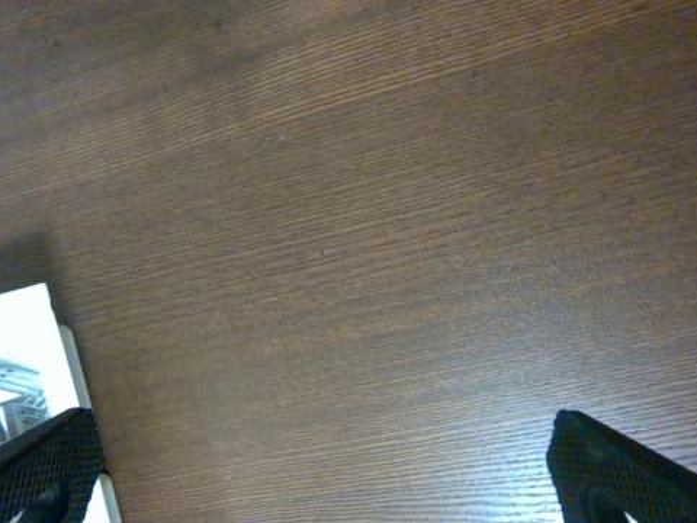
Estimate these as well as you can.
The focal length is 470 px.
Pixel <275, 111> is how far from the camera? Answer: 28.9 cm
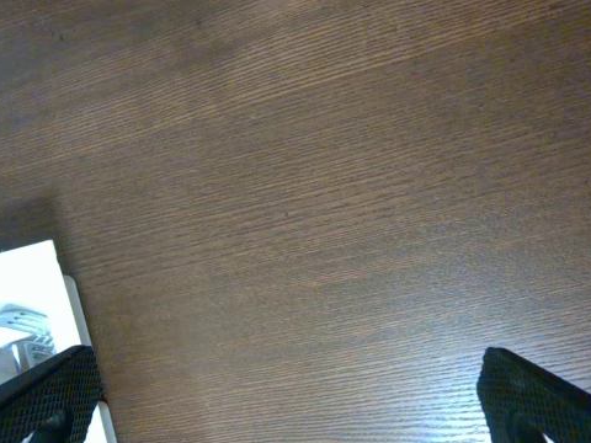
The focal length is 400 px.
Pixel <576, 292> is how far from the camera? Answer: 27.1 cm
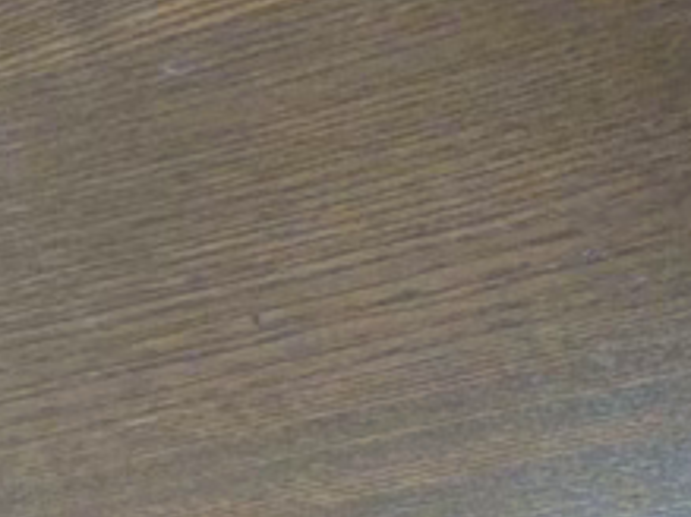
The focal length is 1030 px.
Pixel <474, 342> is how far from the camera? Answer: 28.6 cm
